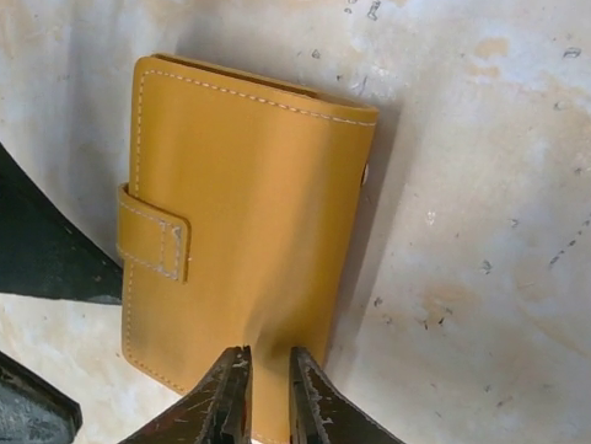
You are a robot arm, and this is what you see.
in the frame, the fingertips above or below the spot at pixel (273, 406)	above
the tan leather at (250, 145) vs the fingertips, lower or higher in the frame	higher
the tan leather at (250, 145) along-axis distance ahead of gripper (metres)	0.03
